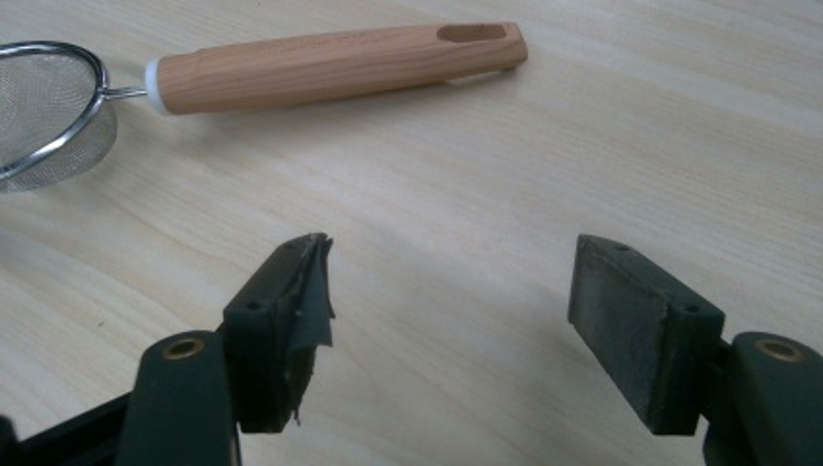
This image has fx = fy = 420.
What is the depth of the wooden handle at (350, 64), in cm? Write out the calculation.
Physical span ≈ 12.5 cm
Edges: (158, 85), (525, 45)
Span in the image = √((525 − 158)² + (85 − 45)²) = 369 px
Distance = focal length × physical span / span in the image = 420 × 12.5 / 369 = 14.2 cm
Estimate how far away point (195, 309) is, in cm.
13.8
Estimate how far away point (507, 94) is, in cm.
15.0
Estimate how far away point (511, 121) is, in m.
0.147
